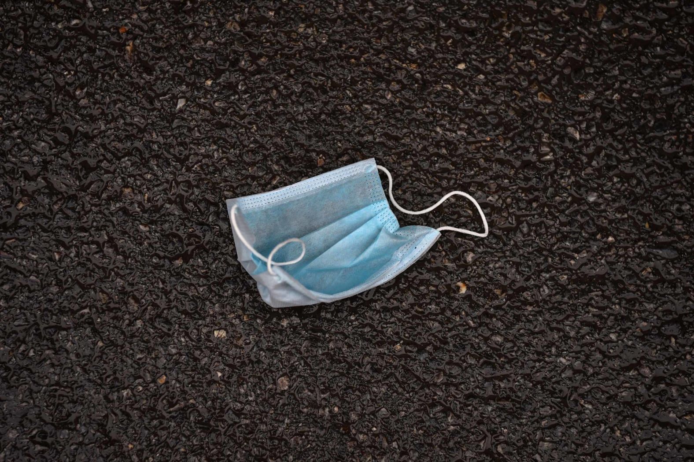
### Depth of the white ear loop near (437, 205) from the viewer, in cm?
51 centimeters

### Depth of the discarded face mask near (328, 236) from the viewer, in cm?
50 centimeters

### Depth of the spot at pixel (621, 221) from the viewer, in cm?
51 centimeters

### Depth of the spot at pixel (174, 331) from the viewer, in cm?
51 centimeters

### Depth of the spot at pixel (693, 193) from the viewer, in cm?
51 centimeters

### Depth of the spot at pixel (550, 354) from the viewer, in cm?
52 centimeters

